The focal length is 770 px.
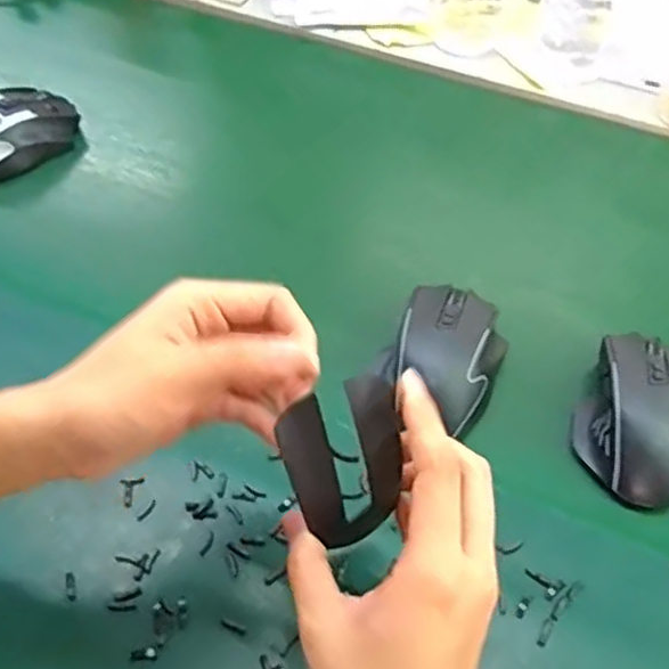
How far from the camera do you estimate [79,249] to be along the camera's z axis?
0.590 meters

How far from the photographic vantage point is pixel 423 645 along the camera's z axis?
0.279 meters

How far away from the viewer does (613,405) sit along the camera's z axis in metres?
0.454

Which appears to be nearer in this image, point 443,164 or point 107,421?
point 107,421

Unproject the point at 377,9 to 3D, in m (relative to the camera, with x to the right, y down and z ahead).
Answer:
(0.043, -0.322, 0.757)

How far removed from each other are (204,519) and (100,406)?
0.477 feet

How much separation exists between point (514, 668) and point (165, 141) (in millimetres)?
492

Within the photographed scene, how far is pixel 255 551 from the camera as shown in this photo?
41.5cm

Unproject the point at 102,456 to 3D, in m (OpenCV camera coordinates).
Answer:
(-0.095, 0.050, 0.315)

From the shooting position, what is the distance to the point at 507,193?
782 millimetres

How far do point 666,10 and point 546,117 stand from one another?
0.191 m

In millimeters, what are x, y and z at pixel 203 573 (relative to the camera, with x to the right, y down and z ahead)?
(-69, 126, 407)

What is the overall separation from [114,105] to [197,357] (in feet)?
1.522

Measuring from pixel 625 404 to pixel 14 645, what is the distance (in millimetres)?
354

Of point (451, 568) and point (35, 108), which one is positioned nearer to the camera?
point (451, 568)

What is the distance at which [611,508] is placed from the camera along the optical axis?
0.445 metres

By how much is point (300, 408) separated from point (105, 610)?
17.4 cm

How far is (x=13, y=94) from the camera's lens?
0.623 m

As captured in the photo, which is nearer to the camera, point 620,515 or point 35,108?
point 620,515

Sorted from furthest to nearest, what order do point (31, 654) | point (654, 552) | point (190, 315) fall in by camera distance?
point (654, 552) > point (31, 654) > point (190, 315)

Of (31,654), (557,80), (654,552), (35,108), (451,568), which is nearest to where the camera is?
(451,568)

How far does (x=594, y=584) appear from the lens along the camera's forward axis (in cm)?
41.0

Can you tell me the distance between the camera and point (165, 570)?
408 mm
